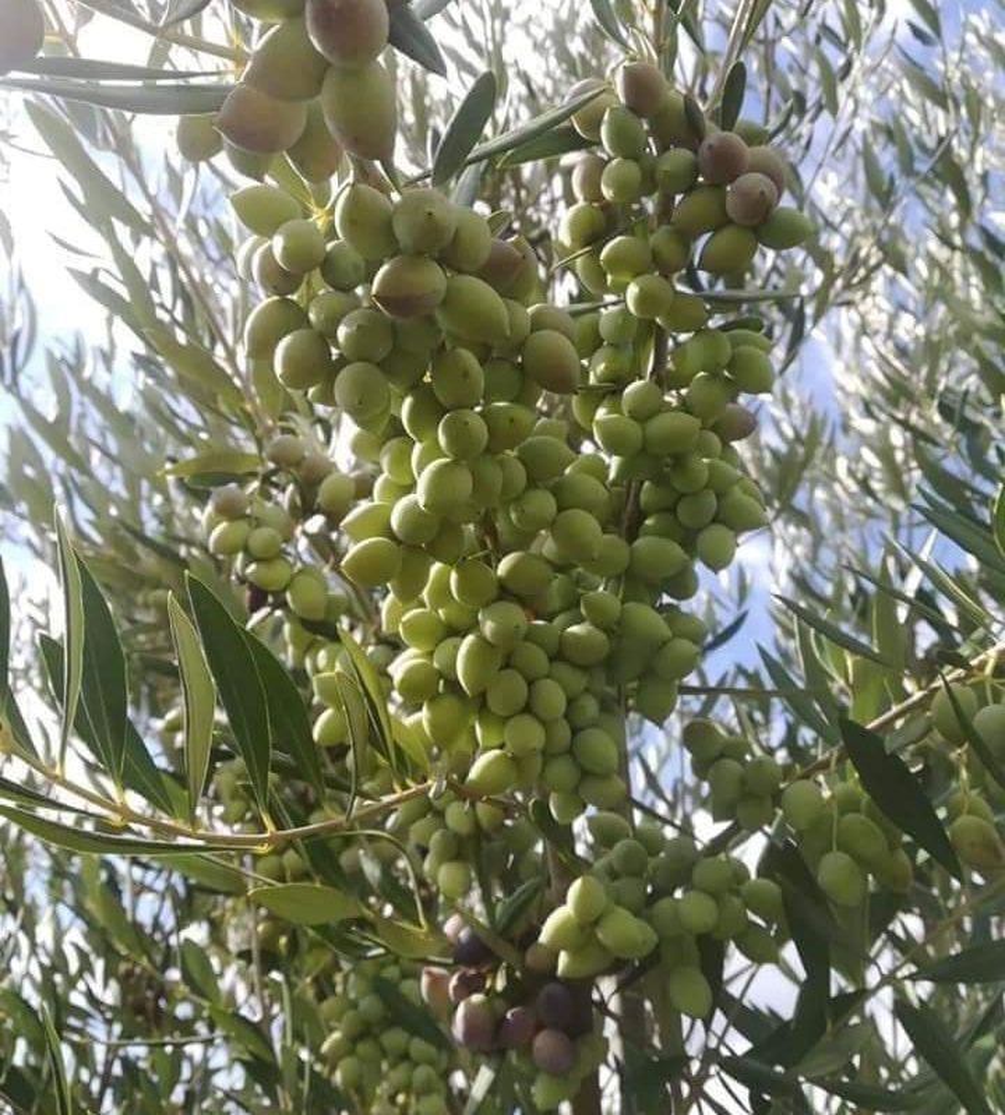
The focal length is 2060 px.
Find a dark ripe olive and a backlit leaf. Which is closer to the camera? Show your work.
Dark ripe olive: at (260, 120), depth ≈ 53.2 cm
Backlit leaf: at (898, 793), depth ≈ 60.4 cm
Comparison: 53.2 < 60.4
Closer to the camera: dark ripe olive
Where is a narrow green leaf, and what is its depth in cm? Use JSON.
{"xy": [70, 631], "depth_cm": 53.5}
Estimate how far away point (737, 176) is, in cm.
65.5
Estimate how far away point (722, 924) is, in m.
0.652
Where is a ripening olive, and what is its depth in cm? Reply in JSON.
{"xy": [362, 110], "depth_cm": 52.7}
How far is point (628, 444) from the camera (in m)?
0.661
